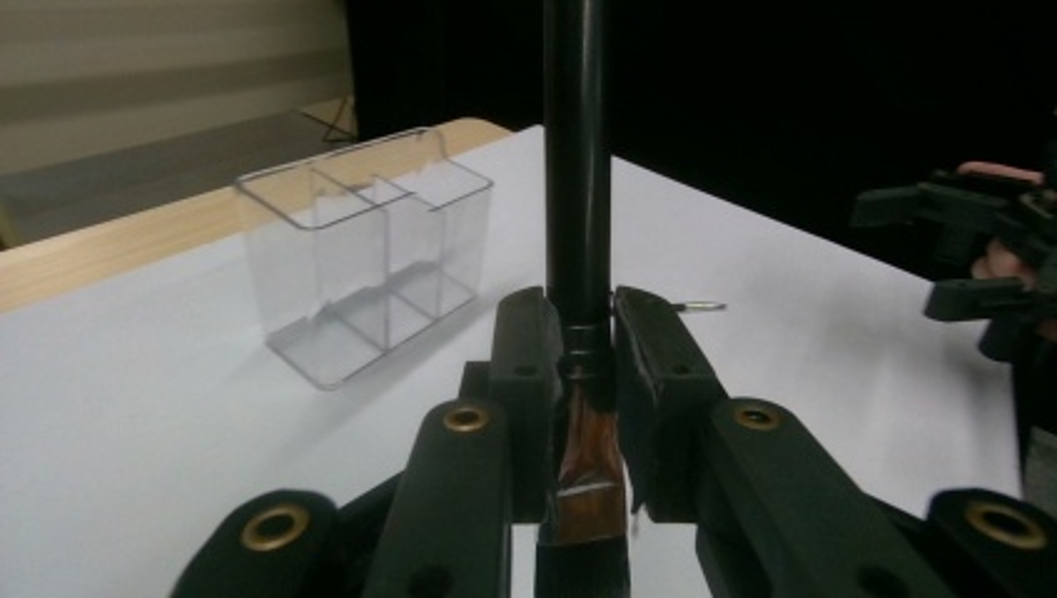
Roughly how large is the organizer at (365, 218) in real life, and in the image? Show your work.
Real span: about 13.0 cm
Opposite edges: (255, 290), (484, 229)
Span in pixels = sqrt((484 - 255)^2 + (290 - 229)^2) = 237 px
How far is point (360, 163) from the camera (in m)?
0.298
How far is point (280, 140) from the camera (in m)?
1.692
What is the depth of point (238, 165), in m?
1.546
